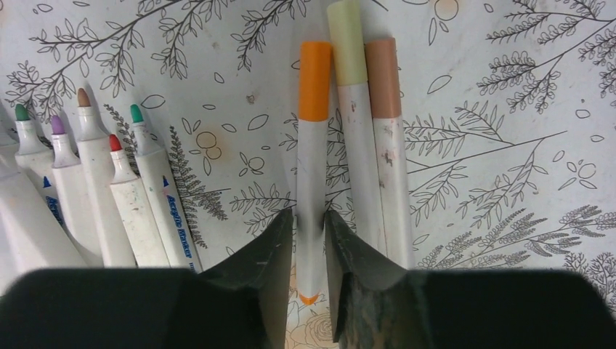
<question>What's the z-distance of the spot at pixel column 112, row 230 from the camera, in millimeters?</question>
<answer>140 mm</answer>
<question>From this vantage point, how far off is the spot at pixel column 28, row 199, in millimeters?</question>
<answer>127 mm</answer>
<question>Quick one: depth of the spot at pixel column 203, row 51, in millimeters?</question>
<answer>128 mm</answer>
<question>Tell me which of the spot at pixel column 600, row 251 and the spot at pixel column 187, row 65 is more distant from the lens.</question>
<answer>the spot at pixel column 600, row 251</answer>
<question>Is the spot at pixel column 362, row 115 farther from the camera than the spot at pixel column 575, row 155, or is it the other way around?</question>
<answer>the spot at pixel column 575, row 155</answer>
